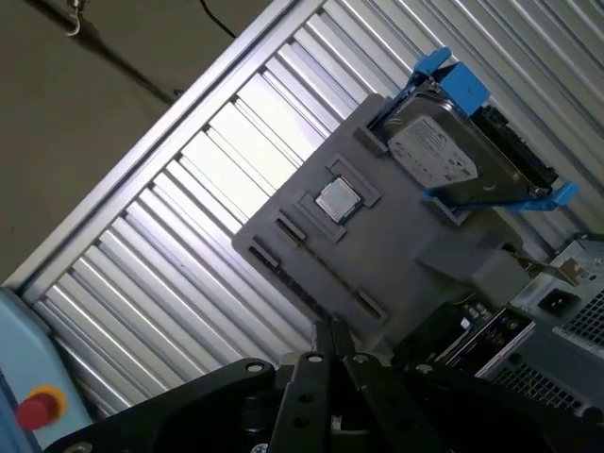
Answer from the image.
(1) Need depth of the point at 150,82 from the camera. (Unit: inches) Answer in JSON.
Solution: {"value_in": 43.9}
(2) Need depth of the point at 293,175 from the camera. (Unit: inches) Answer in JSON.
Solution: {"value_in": 14.2}
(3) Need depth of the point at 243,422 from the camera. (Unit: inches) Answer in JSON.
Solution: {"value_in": 4.0}
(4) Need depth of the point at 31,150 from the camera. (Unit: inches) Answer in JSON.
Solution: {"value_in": 44.5}
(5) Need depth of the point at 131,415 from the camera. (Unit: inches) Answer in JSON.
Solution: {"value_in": 3.3}
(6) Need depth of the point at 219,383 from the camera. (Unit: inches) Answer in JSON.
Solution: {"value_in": 3.8}
